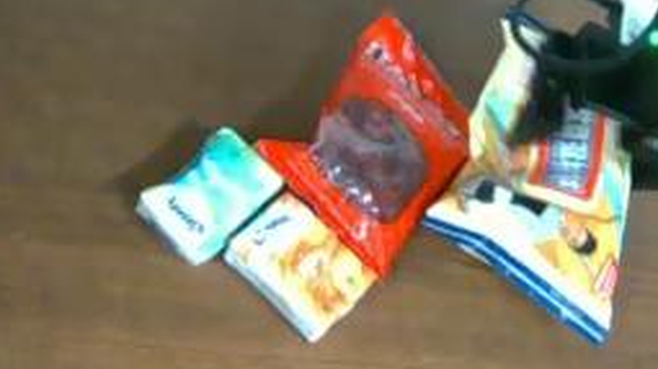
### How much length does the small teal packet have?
I'd guess 7.6 centimetres.

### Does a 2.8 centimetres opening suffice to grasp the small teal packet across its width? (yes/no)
No

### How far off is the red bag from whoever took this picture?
I'd estimate 52.8 centimetres.

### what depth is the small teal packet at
48.7 centimetres.

